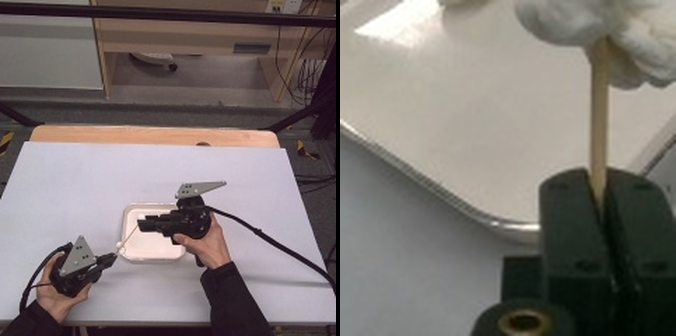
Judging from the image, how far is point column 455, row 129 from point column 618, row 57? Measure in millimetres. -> Approx. 95mm
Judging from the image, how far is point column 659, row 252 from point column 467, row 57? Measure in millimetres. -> Approx. 149mm
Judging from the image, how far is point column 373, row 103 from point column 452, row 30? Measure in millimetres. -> Approx. 42mm
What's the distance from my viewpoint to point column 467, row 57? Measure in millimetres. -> Approx. 218mm
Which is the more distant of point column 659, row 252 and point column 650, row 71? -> Point column 650, row 71
